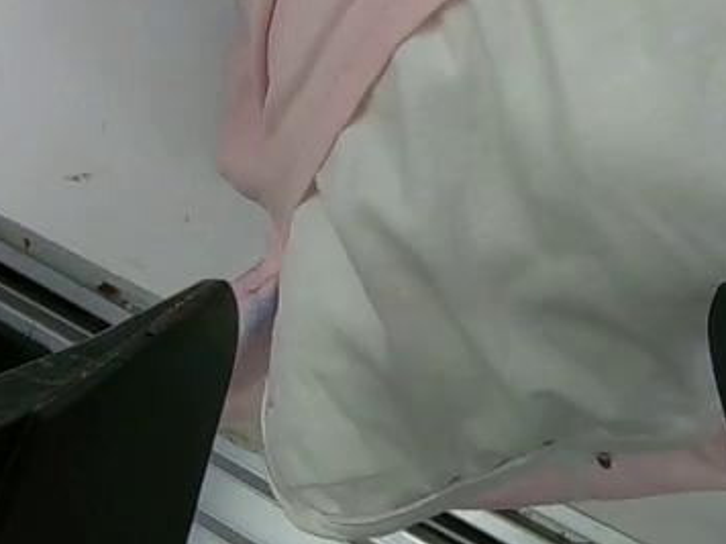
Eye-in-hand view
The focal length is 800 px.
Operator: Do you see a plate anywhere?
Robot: no
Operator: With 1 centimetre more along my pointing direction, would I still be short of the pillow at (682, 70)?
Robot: yes
